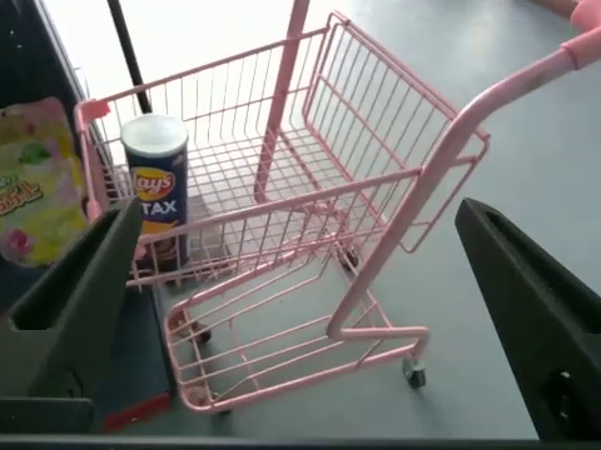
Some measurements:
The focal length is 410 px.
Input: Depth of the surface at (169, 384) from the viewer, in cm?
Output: 91.7 centimeters.
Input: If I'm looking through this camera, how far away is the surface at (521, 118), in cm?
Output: 192.9 centimeters.
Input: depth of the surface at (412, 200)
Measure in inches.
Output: 19.4 inches.
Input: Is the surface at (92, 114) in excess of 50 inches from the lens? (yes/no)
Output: No.
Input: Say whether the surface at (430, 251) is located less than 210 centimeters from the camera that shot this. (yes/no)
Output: Yes.
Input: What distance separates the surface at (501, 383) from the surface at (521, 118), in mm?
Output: 1281 millimeters.
